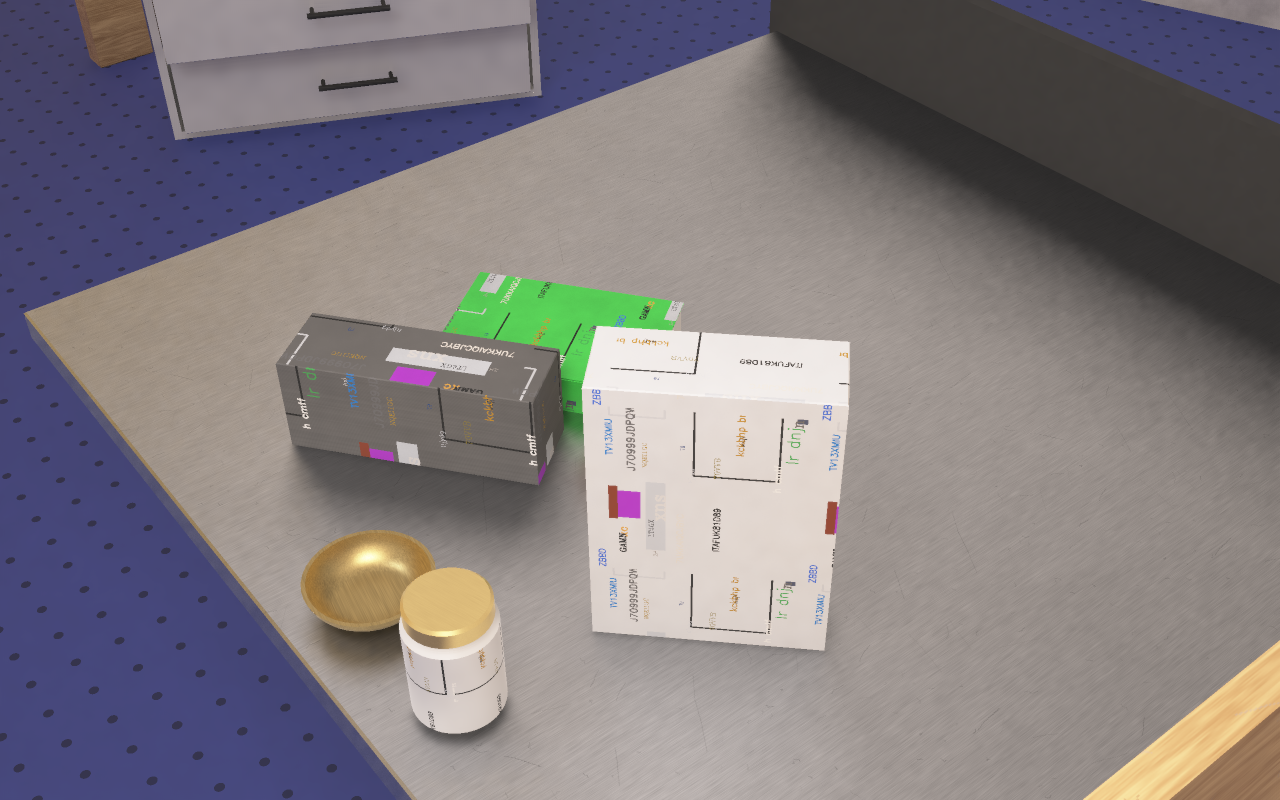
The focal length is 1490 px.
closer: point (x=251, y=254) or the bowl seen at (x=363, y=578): the bowl seen at (x=363, y=578)
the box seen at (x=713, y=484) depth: 916 mm
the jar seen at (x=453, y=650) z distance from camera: 898 mm
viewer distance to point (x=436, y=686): 914 mm
